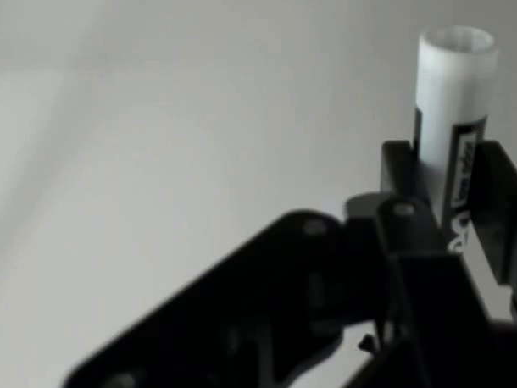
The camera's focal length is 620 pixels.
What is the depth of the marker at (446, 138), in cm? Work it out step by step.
Real size ≈ 1.6 cm
Endpoints: (414, 136), (479, 140)
Apparent size = √((479 - 414)² + (140 - 136)²) = 65 px
Depth = focal length · real size / apparent size = 620 · 1.6 / 65 = 15.3 cm
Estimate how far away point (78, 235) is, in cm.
23.1
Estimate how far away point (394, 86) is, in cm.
27.5
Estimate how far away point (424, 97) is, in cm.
14.9
